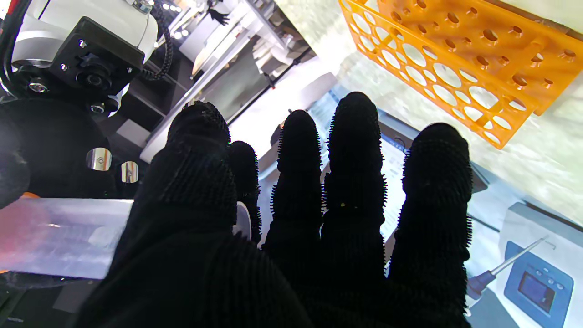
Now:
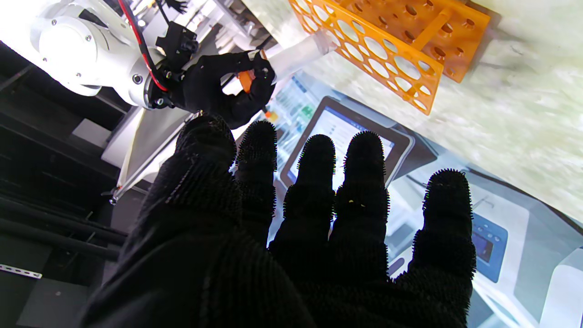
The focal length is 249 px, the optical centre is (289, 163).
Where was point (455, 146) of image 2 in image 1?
[515, 178]
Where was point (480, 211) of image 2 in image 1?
[539, 251]
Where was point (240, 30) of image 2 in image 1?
[278, 42]
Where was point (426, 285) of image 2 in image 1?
on the gripper
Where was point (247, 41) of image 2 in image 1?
[284, 53]
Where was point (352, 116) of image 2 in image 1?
[391, 135]
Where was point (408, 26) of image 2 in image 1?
[485, 52]
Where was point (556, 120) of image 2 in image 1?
out of view
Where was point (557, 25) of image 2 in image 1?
out of view
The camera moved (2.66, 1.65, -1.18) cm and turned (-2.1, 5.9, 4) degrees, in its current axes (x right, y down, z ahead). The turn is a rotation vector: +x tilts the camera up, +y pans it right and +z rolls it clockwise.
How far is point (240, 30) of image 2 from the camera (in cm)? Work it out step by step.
Match in image 1: (278, 42)
Lens distortion: small
Without the rotation = (278, 42) rotated by (2.1, -5.9, -4) degrees = (243, 31)
Parallax in x = 243 - 240 = 3 px, too small to triangulate
Depth by eye ≈ 170.4 cm
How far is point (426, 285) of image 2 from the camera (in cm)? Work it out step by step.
Match in image 1: it moves with the camera, so can't triangulate
Depth by eye ≈ 9.4 cm
